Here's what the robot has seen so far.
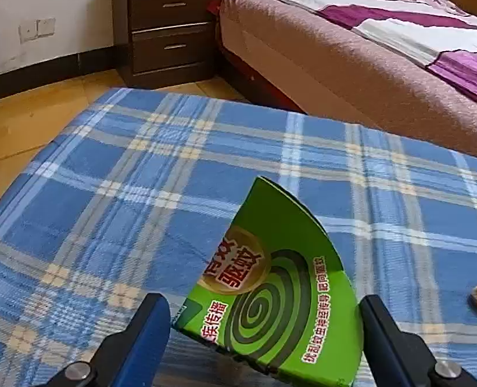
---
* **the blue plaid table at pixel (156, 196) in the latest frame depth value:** 21 centimetres.
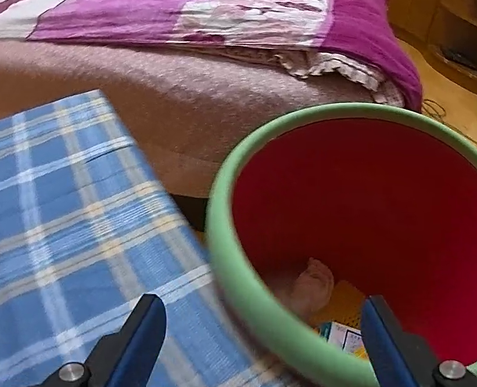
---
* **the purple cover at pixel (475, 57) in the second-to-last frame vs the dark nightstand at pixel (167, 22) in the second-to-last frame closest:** The purple cover.
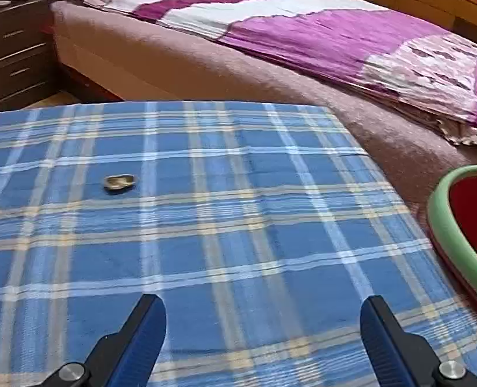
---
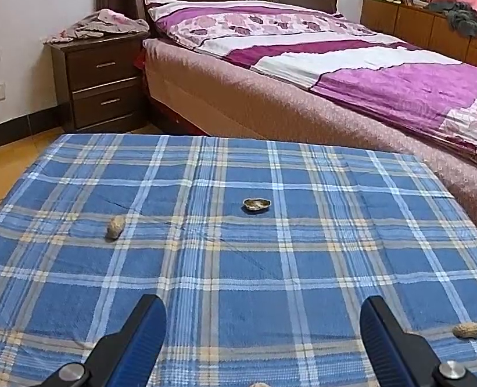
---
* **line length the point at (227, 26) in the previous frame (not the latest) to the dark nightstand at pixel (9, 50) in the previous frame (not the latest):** 107 centimetres.
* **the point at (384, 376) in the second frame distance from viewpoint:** 8 centimetres.
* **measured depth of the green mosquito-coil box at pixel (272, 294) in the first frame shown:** 12 centimetres.
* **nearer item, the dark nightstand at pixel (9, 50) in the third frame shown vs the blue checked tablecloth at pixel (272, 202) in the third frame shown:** The blue checked tablecloth.
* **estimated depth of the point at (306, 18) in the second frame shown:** 62 centimetres.
